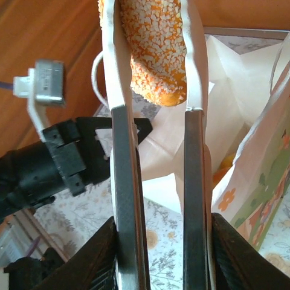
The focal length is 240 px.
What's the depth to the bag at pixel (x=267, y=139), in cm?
22.9 centimeters.
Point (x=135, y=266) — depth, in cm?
Somewhere near 7.3 centimeters.
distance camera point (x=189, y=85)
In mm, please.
Close to 94 millimeters.
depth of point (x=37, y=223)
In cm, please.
About 69.2 centimeters from the camera.
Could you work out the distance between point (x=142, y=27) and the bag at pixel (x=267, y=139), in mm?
Somewhere around 175 millimeters.
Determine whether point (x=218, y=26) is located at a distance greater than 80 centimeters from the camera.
No
